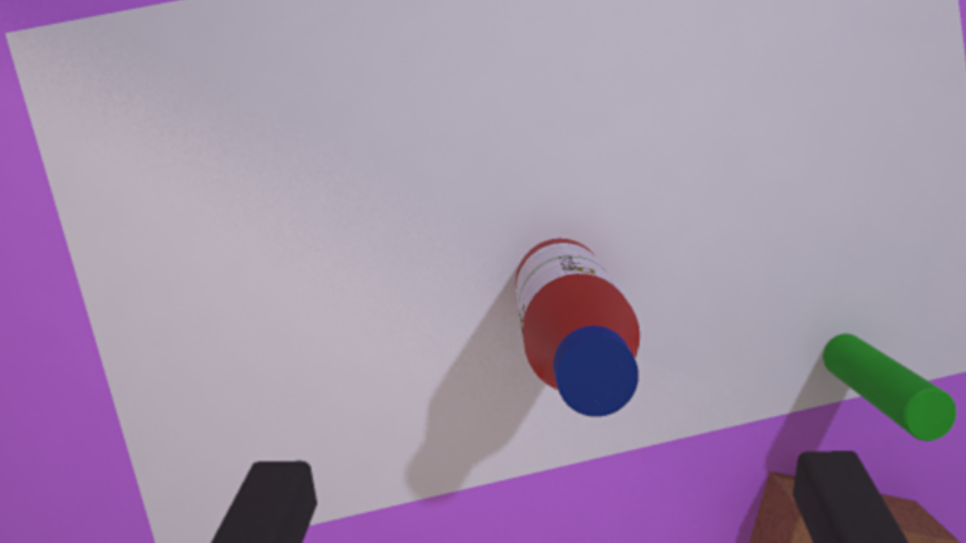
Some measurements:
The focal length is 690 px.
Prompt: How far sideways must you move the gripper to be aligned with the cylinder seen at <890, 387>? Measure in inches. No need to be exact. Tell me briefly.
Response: About 7 inches to the right, I think.

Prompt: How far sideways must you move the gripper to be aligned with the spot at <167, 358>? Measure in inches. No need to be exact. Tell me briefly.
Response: About 8 inches to the left, I think.

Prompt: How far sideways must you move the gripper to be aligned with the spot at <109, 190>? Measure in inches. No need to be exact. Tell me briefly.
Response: About 9 inches to the left, I think.

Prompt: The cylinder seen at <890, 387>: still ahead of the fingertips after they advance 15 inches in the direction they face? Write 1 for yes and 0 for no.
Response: 0

